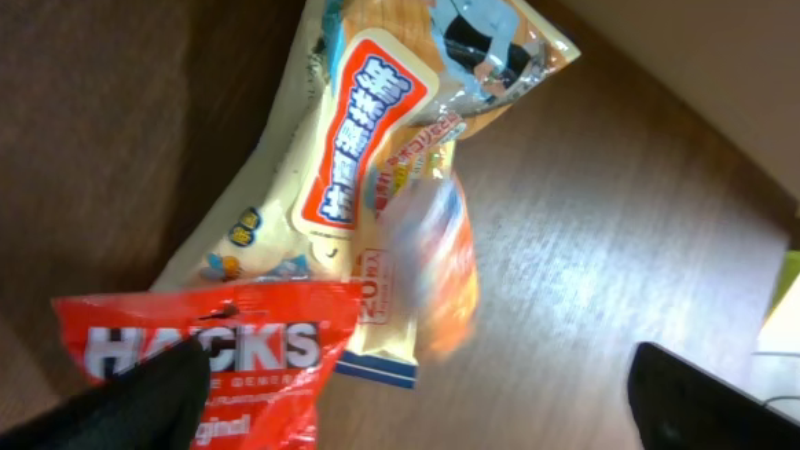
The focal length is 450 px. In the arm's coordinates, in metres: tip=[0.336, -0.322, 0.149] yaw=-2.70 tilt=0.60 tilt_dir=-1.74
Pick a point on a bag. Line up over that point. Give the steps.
Bag: pixel (272, 328)
Where the gripper would land: (326, 291)
Error right in the image ≈ -0.022 m
Error up in the image ≈ -0.014 m
Image right, in the arm's axes = (cos(yaw), sin(yaw)) = (cos(-2.70), sin(-2.70)) = (-0.904, -0.427)
Image up, in the arm's axes = (-sin(yaw), cos(yaw)) = (0.427, -0.904)
Move = error right × image right + error up × image up = -0.022 × (-0.904, -0.427) + (-0.014) × (0.427, -0.904) = (0.014, 0.022) m
Goal = tip + move = (0.336, -0.322) + (0.014, 0.022) = (0.350, -0.300) m
Length of the move = √(0.014² + 0.022²) = 0.026 m
Lined up before moving (within 0.02 m)? 0.026 ≥ 0.02, so no
